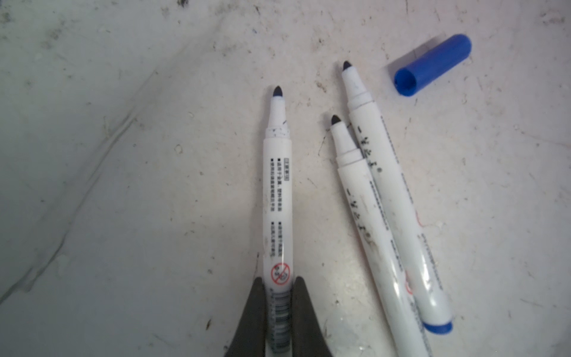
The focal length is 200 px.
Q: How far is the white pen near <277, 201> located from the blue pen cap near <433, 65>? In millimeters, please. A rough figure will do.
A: 95
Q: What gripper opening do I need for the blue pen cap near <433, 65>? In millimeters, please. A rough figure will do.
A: 13
